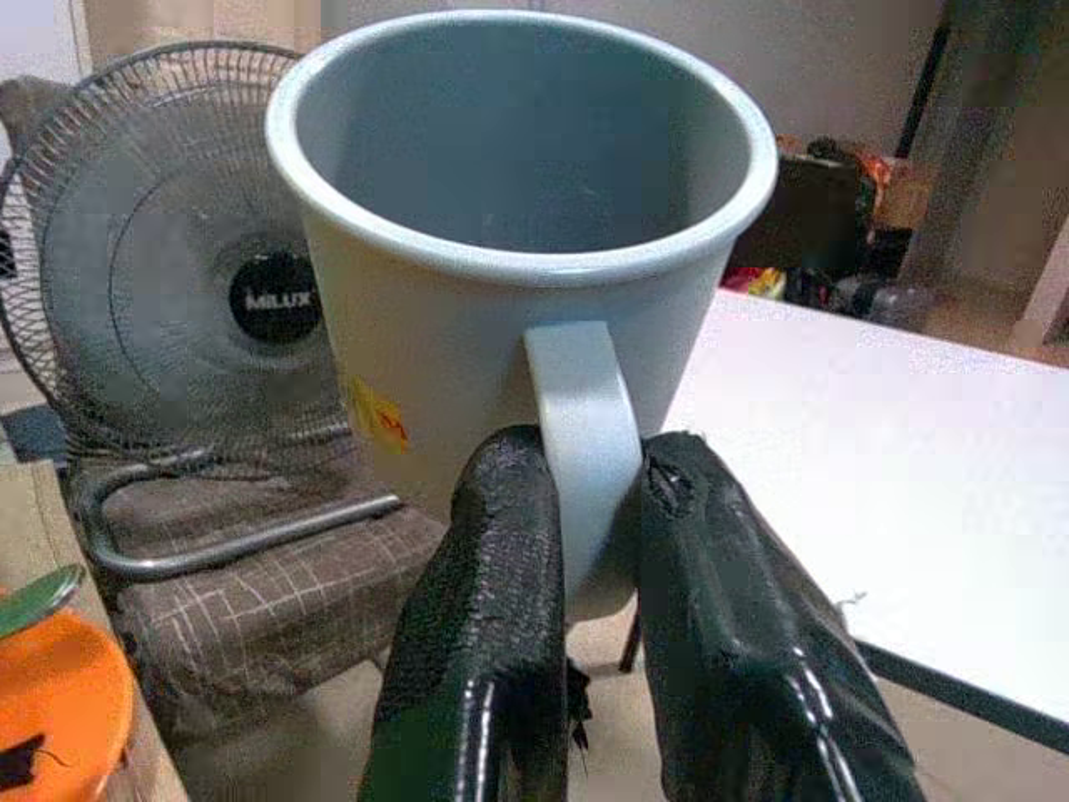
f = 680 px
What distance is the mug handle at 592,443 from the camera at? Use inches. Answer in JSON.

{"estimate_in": 3.3}

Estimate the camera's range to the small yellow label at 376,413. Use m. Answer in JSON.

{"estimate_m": 0.125}

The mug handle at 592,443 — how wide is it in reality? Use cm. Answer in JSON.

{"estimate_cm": 1.1}

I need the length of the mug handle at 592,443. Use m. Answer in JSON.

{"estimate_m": 0.040}

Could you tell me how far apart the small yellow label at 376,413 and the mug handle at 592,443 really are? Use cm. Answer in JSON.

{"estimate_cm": 5.5}

